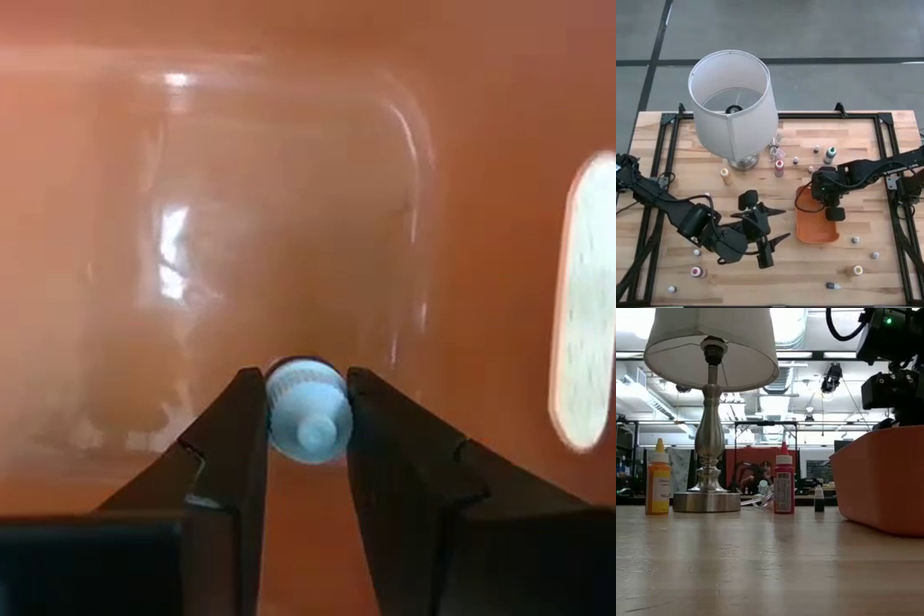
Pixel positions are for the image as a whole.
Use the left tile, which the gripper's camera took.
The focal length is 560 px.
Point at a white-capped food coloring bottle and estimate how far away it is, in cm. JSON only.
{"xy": [301, 408], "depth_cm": 9.4}
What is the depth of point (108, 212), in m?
0.147
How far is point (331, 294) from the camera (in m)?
0.147
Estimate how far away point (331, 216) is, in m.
0.146
